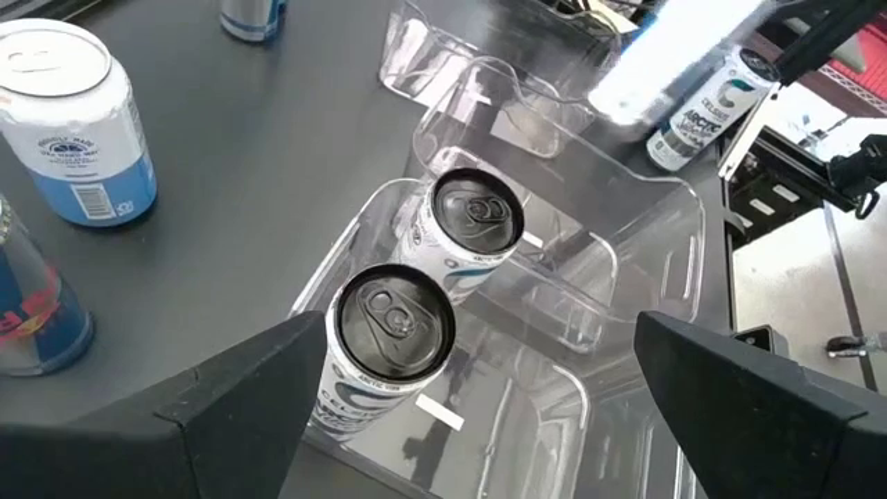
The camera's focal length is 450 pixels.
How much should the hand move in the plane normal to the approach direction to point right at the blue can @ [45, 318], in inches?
Left by 8.6 inches, down by 2.2 inches.

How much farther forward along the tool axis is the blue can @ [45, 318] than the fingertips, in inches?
Approximately 4.3 inches.

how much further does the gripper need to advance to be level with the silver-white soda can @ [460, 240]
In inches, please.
Approximately 4.6 inches.

